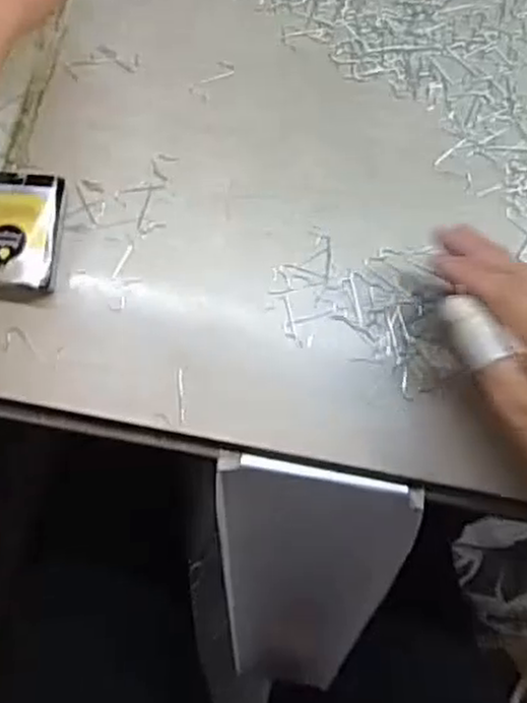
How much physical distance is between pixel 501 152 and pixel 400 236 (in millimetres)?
93

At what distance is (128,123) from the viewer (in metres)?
0.487

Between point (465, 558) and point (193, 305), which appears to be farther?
point (465, 558)

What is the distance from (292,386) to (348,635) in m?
0.166

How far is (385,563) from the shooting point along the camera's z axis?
1.622 ft

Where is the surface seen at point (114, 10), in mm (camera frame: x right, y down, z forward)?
(-106, -243, 509)

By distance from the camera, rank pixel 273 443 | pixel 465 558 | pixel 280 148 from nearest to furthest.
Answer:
pixel 273 443, pixel 280 148, pixel 465 558

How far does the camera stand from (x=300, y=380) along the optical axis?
447 millimetres

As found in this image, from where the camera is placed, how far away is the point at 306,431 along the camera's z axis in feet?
1.446

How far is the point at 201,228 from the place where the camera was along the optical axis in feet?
1.540

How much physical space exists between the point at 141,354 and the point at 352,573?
19.5 centimetres

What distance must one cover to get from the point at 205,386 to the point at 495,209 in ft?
0.707

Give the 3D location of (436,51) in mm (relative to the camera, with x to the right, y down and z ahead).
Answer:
(121, -211, 514)

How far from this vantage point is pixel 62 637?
0.737 meters

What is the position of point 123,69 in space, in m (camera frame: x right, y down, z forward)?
(-0.097, -0.195, 0.498)

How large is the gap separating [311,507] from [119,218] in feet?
0.731

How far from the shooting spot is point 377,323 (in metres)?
0.458

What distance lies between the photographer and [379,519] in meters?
0.498

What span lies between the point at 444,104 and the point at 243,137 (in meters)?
0.139

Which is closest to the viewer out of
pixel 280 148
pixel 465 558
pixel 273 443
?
pixel 273 443

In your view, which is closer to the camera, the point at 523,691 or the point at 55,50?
the point at 55,50

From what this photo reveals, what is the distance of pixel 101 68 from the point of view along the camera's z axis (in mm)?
498

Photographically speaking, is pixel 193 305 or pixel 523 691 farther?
pixel 523 691
